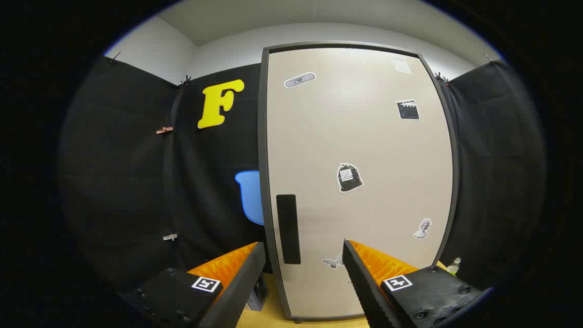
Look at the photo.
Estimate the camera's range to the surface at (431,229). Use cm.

Roughly 22.5 cm.

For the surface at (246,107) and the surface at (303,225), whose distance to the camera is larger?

The surface at (246,107).

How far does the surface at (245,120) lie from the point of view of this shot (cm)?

Roughly 99.1 cm.

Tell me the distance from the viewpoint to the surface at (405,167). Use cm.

Roughly 24.8 cm.

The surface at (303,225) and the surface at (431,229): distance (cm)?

Roughly 26.5 cm.

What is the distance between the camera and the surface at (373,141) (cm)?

Roughly 26.1 cm.

